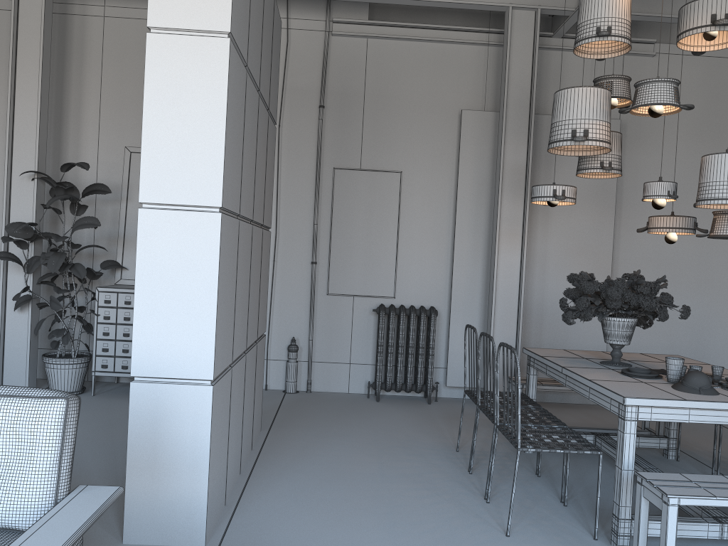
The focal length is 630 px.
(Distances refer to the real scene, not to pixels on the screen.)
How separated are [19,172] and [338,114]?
3102 mm

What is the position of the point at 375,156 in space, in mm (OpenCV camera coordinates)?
(115, -1217, 6603)

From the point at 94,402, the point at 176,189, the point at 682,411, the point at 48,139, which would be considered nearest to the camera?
the point at 176,189

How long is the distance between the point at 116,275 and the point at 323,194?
7.40 ft

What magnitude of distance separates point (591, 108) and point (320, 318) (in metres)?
3.53

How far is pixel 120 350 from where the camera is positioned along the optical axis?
19.3 ft

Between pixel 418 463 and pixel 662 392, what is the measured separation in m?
1.77

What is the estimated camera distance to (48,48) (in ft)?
19.3

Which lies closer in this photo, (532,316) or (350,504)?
(350,504)

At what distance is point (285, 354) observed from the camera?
21.7 feet

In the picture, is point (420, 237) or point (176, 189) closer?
point (176, 189)

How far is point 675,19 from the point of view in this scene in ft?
19.8

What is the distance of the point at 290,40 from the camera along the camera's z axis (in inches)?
258

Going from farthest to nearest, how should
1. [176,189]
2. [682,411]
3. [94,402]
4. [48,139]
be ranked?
[48,139], [94,402], [682,411], [176,189]

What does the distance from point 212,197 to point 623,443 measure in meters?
2.38

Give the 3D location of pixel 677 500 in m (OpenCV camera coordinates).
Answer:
(1.33, 0.97, 2.69)

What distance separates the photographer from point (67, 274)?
5.95m

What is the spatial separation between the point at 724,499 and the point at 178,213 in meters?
2.72

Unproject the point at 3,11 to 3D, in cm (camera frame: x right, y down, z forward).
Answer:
(-369, -267, 644)

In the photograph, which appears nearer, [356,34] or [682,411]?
[682,411]

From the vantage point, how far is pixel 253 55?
3.66 metres

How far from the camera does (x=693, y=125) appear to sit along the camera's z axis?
671 cm

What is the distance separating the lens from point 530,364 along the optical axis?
479cm
